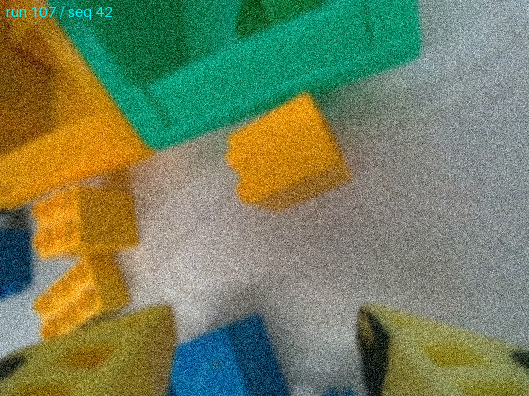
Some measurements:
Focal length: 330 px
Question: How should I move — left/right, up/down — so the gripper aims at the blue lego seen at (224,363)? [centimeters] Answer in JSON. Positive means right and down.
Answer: {"right_cm": -1.5, "down_cm": 3.7}

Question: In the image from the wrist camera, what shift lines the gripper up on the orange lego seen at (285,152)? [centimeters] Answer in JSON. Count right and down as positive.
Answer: {"right_cm": 0.8, "down_cm": -3.3}

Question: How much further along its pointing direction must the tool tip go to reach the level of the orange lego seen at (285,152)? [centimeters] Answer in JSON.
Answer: {"estimate_cm": 5.2}

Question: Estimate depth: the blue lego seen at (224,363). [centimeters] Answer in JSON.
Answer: {"estimate_cm": 12.2}

